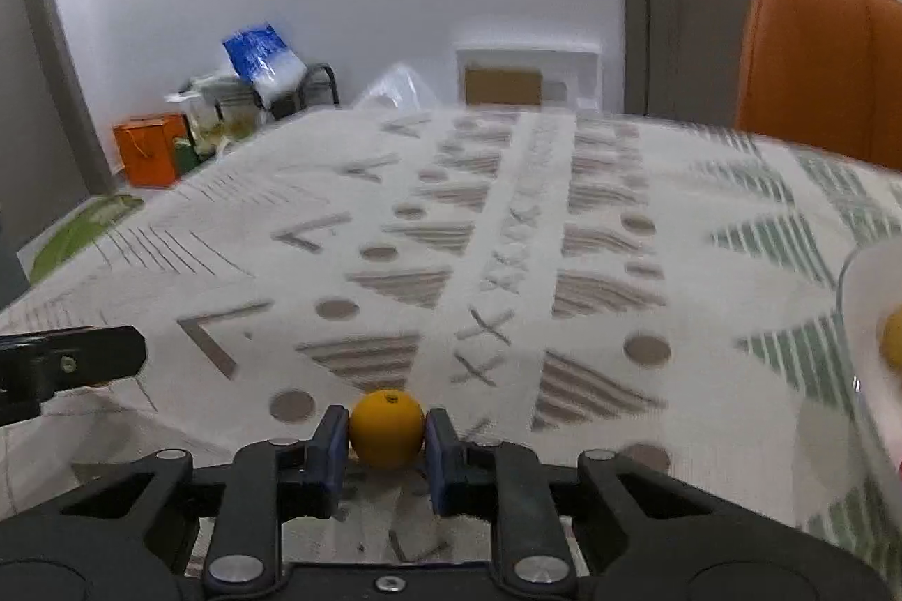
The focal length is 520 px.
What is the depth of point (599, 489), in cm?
7.5
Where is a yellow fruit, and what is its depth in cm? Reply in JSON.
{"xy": [385, 424], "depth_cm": 13.2}
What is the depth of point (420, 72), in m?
1.600
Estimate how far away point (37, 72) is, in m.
1.915
